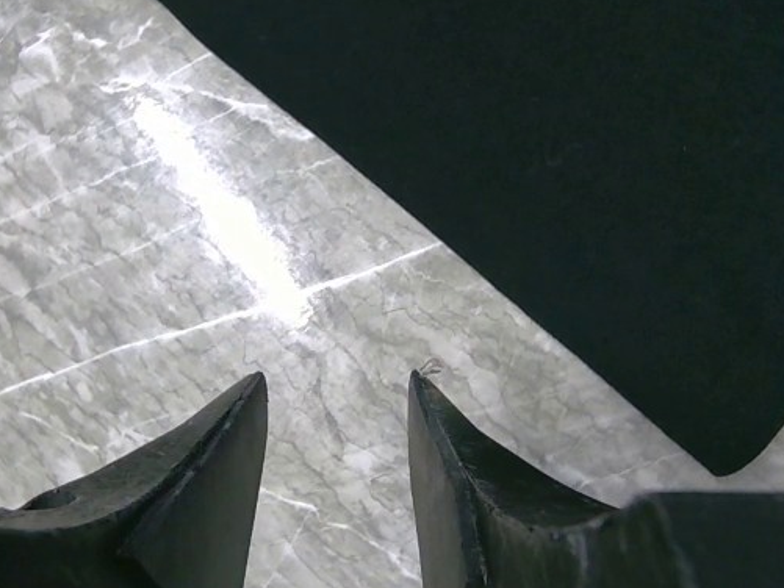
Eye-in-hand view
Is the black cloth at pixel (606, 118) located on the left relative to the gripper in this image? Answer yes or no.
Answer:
no
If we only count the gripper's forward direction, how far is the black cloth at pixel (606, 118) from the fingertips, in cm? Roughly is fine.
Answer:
10 cm
